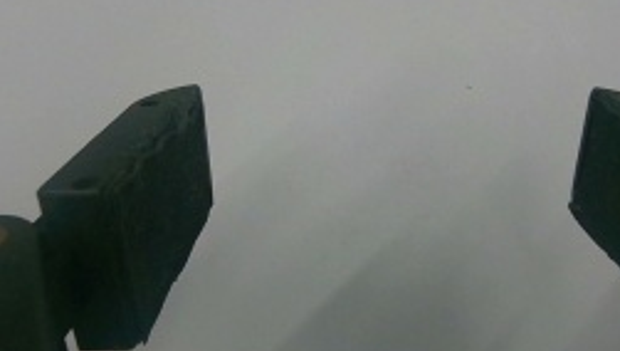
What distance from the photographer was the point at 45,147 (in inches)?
6.76

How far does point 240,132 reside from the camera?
0.533ft

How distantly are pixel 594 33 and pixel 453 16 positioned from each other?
0.045 meters

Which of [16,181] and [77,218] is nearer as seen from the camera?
[77,218]

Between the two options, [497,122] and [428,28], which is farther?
[428,28]

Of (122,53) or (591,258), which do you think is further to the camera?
(122,53)

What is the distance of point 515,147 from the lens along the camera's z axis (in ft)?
0.473

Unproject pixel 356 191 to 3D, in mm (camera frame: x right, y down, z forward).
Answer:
(13, 4, 145)

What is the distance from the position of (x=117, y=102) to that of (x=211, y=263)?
0.069 metres

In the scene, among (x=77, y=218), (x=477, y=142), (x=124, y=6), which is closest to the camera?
(x=77, y=218)

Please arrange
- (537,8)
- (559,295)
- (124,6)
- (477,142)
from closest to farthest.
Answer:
(559,295), (477,142), (537,8), (124,6)

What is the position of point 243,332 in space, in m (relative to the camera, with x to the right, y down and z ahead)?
(-0.015, 0.037, 0.130)

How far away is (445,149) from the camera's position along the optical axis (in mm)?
148

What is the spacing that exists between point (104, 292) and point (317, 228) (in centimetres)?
7.1

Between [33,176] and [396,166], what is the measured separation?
0.107 metres

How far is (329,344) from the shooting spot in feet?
0.411

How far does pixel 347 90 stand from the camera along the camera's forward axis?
165 mm

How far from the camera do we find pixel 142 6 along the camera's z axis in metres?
0.202

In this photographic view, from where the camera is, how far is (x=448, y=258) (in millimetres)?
131

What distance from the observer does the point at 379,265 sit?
133 mm

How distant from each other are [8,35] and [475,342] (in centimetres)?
19.2

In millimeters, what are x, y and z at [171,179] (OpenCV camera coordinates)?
(-22, 0, 91)

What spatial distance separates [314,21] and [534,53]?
0.242 feet
